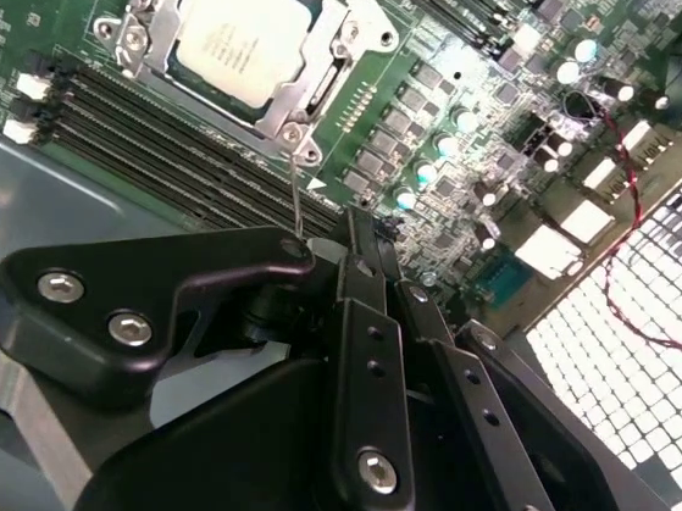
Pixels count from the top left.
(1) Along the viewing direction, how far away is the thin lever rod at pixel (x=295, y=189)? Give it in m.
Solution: 0.214 m from the camera.
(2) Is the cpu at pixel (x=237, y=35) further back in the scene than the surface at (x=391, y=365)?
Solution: Yep.
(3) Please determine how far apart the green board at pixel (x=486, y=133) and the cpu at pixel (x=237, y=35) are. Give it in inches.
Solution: Approximately 4.3 in.
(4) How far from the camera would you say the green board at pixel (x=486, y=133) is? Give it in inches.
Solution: The camera is 8.2 in from the green board at pixel (x=486, y=133).
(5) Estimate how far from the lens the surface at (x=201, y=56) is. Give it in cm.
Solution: About 18.3 cm.
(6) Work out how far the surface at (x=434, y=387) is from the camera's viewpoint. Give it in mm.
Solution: 93 mm, roughly.
